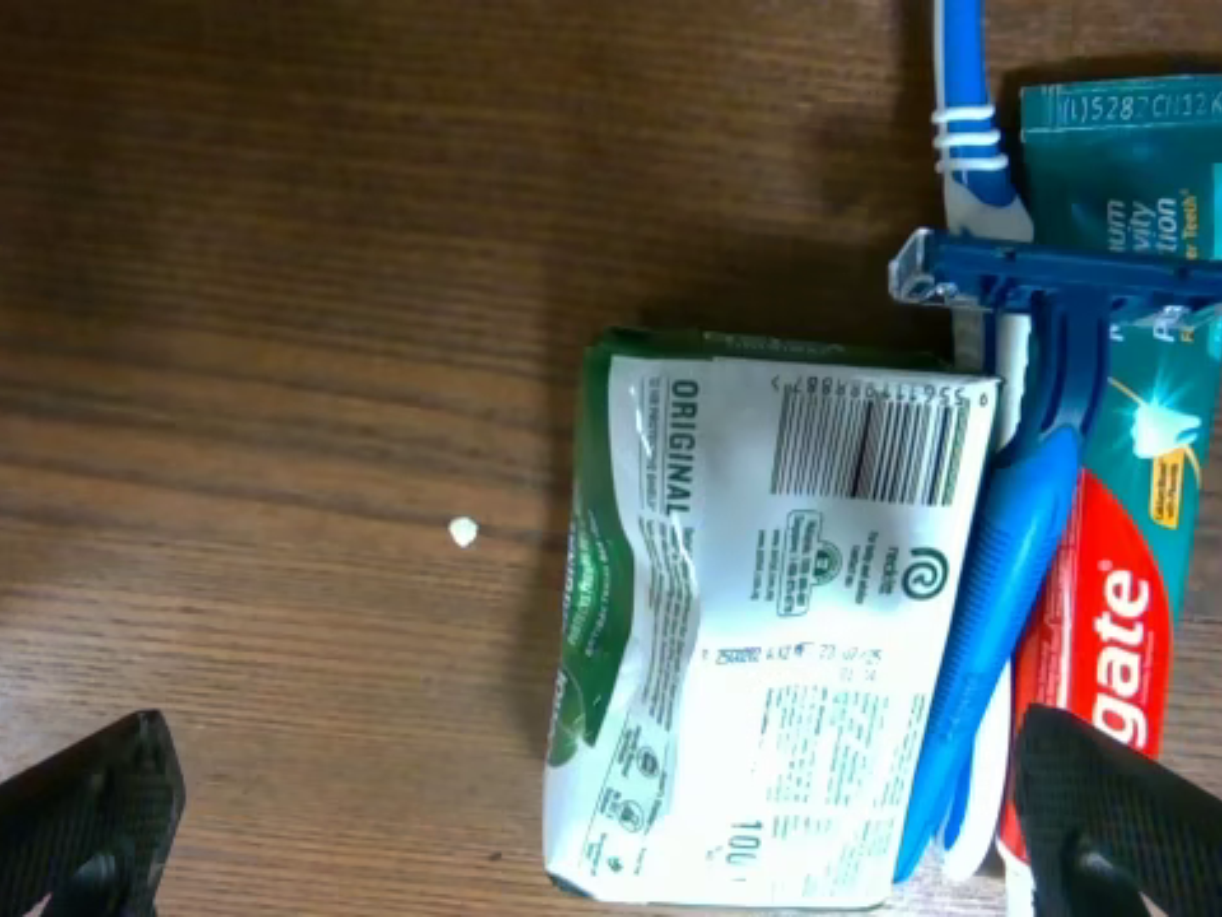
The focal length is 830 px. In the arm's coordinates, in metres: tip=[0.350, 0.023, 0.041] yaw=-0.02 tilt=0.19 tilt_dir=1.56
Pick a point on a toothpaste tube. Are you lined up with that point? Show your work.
Toothpaste tube: pixel (1146, 149)
Going straight down, the gripper lands at: (576, 627)
Gap right in the image ≈ 0.082 m
Gap up in the image ≈ 0.072 m
Image right, in the arm's axes = (cos(yaw), sin(yaw)) = (cos(-0.02), sin(-0.02)) = (1.000, -0.020)
Image up, in the arm's axes = (-sin(yaw), cos(yaw)) = (0.020, 1.000)
Move = gap right · image right + gap up · image up = 0.082 · (1.000, -0.020) + 0.072 · (0.020, 1.000) = (0.083, 0.070) m
New position = tip + move = (0.350, 0.023) + (0.083, 0.070) = (0.433, 0.093) m
Length of the move = √(0.083² + 0.070²) = 0.109 m
Lined up (within 0.02 m)? 0.109 ≥ 0.02, so no
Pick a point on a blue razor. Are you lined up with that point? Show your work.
Blue razor: pixel (1083, 291)
Going straight down, the gripper lands at: (576, 627)
Gap right in the image ≈ 0.066 m
Gap up in the image ≈ 0.052 m
Image right, in the arm's axes = (cos(yaw), sin(yaw)) = (cos(-0.02), sin(-0.02)) = (1.000, -0.020)
Image up, in the arm's axes = (-sin(yaw), cos(yaw)) = (0.020, 1.000)
Move = gap right · image right + gap up · image up = 0.066 · (1.000, -0.020) + 0.052 · (0.020, 1.000) = (0.067, 0.051) m
New position = tip + move = (0.350, 0.023) + (0.067, 0.051) = (0.417, 0.074) m
Length of the move = √(0.067² + 0.051²) = 0.084 m
Lined up (within 0.02 m)? 0.084 ≥ 0.02, so no
